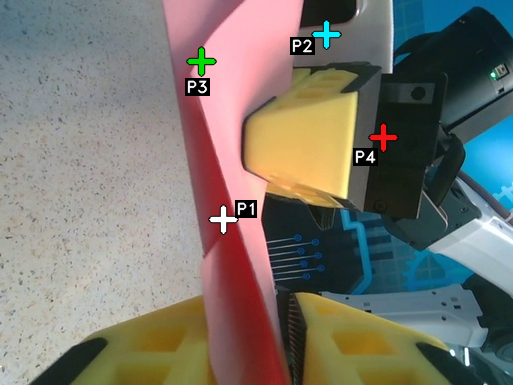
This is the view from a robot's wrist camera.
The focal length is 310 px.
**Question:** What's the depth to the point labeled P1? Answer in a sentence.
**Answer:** The camera sees the point labeled P1 at a depth of 7.0 centimeters.

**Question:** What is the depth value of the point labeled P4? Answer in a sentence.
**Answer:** The point labeled P4 sits 14.5 centimeters from the camera.

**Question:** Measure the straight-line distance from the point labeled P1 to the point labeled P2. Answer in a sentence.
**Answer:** As the crow flies, the point labeled P1 to the point labeled P2 is 11.5 centimeters.

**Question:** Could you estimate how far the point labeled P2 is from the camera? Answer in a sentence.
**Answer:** The picture puts the point labeled P2 at a depth of 14.4 centimeters.

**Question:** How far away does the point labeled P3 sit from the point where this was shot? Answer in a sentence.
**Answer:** The picture puts the point labeled P3 at a depth of 6.8 centimeters.

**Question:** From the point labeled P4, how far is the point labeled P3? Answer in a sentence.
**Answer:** The point labeled P4 and the point labeled P3 sit about 10.5 centimeters from each other.

